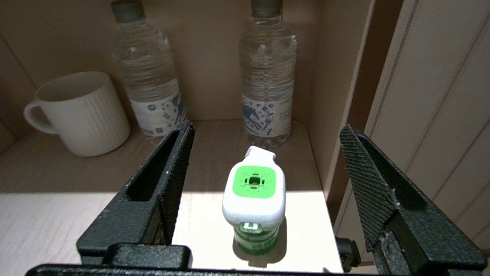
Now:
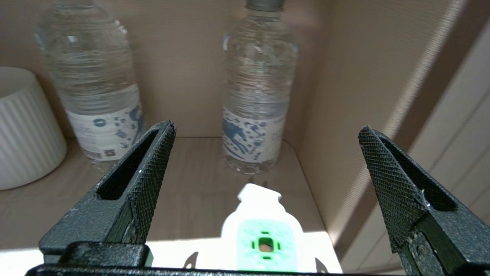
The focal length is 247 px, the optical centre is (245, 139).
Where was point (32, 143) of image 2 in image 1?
[109, 123]
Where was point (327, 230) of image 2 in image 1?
[323, 190]
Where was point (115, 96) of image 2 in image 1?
[162, 88]
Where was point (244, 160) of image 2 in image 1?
[259, 135]
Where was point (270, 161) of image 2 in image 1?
[281, 136]
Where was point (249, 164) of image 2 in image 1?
[264, 139]
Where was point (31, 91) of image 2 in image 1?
[107, 86]
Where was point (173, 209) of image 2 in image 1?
[205, 172]
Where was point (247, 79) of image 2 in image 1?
[257, 71]
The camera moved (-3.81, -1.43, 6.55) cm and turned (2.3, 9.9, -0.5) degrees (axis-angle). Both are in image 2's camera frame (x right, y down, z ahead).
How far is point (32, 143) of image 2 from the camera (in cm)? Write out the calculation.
Same point in image 1: (109, 123)
Lens distortion: small
Without the rotation = (109, 123) rotated by (-2.3, -9.9, 0.5) degrees = (47, 130)
Parallax in x = 47 − 32 = 15 px
Pixels from centre = 47 − 245 = -198 px
Depth = (focal length × move right − pixels from centre × move ahead) ÷ parallax = (247 × (-3.81) − (-198) × 6.55) ÷ 15 = (-941.07 − (-1296.9)) ÷ 15 = 355.83 ÷ 15 = 23.7 cm
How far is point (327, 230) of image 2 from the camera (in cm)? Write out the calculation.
Same point in image 1: (323, 190)
Lens distortion: small
Without the rotation = (323, 190) rotated by (-2.3, -9.9, 0.5) degrees = (278, 199)
Parallax in x = 278 − 327 = -49 px
Pixels from centre = 278 − 245 = 33 px
Depth = (focal length × move right − pixels from centre × move ahead) ÷ parallax = (247 × (-3.81) − 33 × 6.55) ÷ (-49) = (-941.07 − 216.15) ÷ (-49) = -1157.22 ÷ (-49) = 23.6 cm
